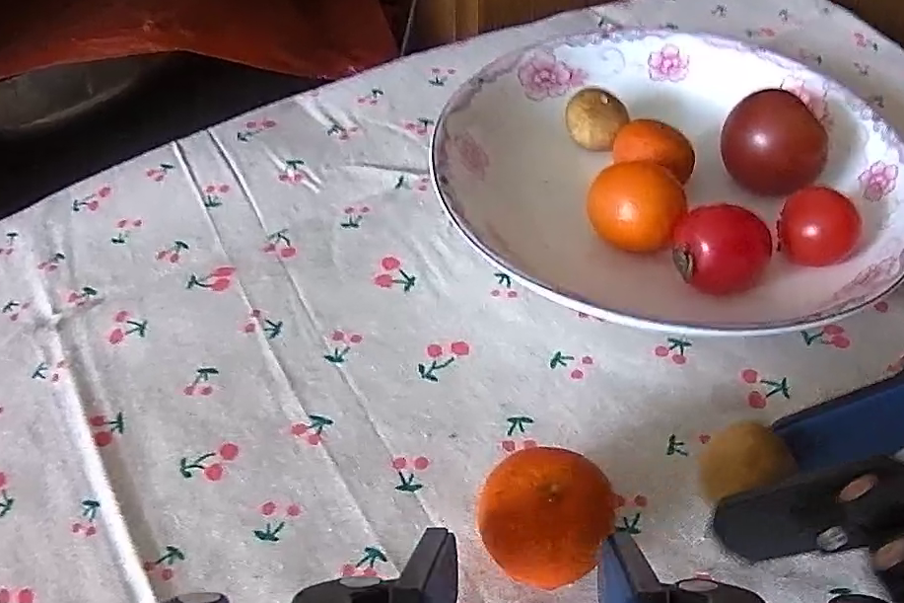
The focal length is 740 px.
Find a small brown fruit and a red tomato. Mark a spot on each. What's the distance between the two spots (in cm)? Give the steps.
Small brown fruit: at (595, 113), depth: about 27.4 cm
Red tomato: at (721, 242), depth: about 22.5 cm
Offset across the image: about 6.9 cm
Depth offset = 27.4 - 22.5 = 4.9 cm
Total distance = sqrt(offset across the image^2 + depth offset^2) = sqrt(6.9^2 + 4.9^2) = 8.5 cm
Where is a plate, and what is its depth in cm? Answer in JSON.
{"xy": [513, 180], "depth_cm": 27.1}
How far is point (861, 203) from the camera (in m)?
0.26
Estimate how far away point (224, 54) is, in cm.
32.8
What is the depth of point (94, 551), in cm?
18.3
